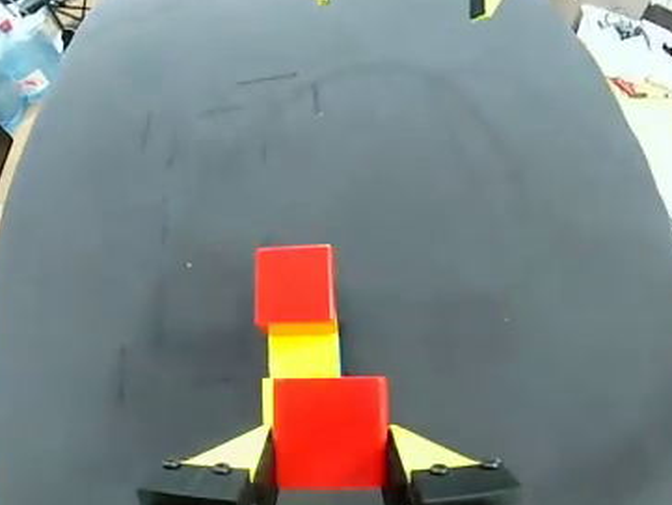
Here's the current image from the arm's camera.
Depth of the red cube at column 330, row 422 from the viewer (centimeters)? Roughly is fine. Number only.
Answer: 10
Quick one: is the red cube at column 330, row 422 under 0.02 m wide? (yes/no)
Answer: no
